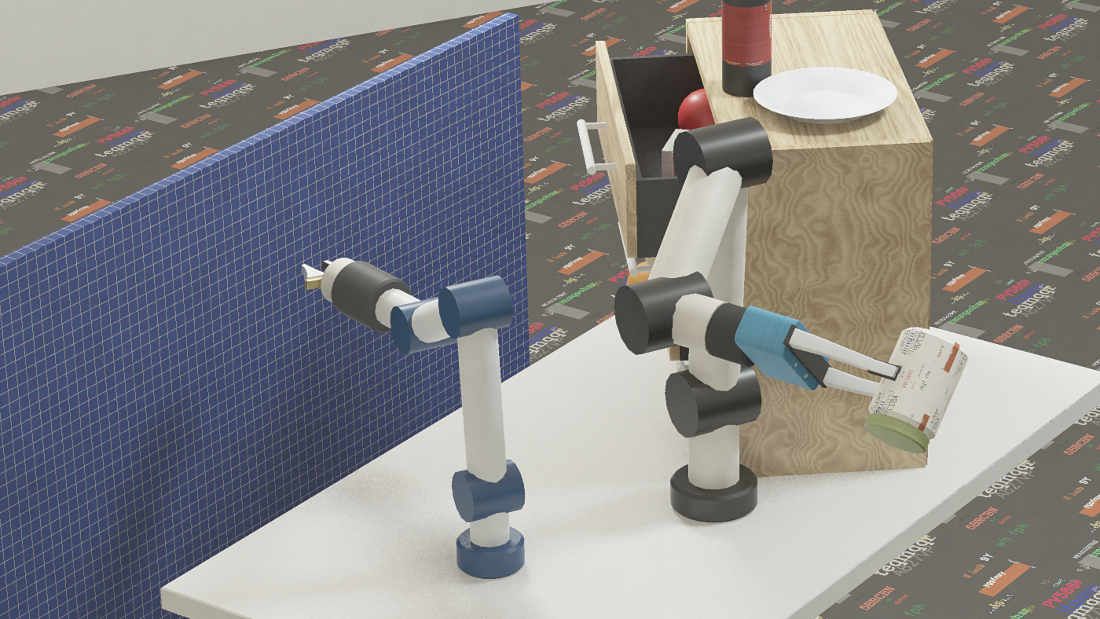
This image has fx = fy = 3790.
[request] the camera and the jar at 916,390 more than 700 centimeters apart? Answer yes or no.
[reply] no
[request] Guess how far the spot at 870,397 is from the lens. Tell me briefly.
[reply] Around 456 centimeters.
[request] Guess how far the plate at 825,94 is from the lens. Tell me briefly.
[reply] It's 457 centimeters away.
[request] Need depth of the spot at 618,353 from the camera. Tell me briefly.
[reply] It's about 493 centimeters away.
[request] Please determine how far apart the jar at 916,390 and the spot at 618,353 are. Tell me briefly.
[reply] About 96 centimeters, straight-line.
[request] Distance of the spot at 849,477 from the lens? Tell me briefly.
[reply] 459 centimeters.
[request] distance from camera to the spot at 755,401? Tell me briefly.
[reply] I'd estimate 446 centimeters.
